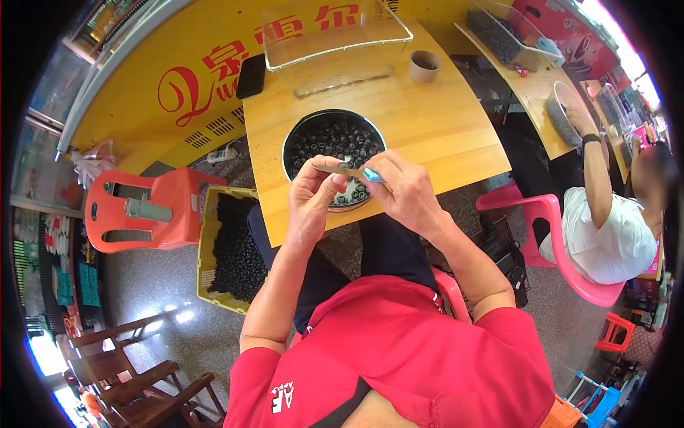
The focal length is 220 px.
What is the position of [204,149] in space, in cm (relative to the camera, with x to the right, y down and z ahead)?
(-76.3, -39.2, 96.0)

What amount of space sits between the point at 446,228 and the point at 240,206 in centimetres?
82.6

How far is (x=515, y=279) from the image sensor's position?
533 millimetres

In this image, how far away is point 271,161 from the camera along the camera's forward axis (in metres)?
0.45

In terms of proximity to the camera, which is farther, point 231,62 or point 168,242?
point 168,242

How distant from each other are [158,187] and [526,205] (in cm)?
148.7

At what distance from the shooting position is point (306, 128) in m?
0.44

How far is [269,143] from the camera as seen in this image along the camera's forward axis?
0.46 metres

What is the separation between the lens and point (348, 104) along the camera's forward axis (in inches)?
17.91

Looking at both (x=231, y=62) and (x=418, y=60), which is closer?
(x=418, y=60)

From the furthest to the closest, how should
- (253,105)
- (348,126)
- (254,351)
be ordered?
(253,105) > (348,126) > (254,351)

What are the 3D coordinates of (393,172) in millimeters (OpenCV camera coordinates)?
(61, -62, 264)

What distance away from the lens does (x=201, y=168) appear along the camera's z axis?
1.02m

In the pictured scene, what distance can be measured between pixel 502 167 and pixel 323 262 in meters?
0.52

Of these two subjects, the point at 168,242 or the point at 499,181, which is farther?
the point at 499,181

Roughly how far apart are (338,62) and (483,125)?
0.41 m

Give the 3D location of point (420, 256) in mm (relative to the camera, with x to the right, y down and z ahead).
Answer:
(197, 89, 548)

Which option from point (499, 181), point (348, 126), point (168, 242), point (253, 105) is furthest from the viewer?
point (499, 181)

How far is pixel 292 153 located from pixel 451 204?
2.613 ft

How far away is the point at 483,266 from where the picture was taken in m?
0.29

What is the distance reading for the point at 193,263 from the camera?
0.98 metres

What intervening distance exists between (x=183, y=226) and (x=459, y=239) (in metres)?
0.91

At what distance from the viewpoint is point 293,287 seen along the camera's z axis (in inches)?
13.06
